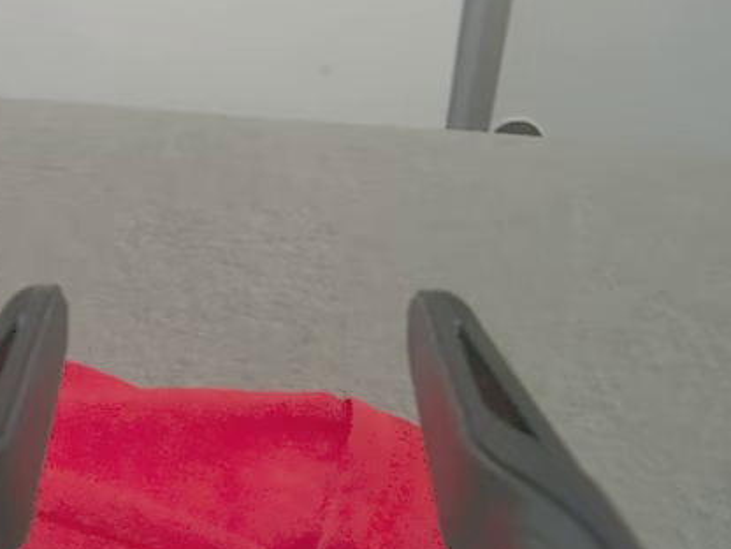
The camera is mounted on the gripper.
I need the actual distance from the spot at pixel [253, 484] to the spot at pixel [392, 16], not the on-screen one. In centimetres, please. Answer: 48.9
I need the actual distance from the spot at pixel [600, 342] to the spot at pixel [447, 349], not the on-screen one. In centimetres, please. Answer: 24.5
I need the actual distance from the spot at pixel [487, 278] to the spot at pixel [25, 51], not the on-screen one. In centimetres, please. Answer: 48.6
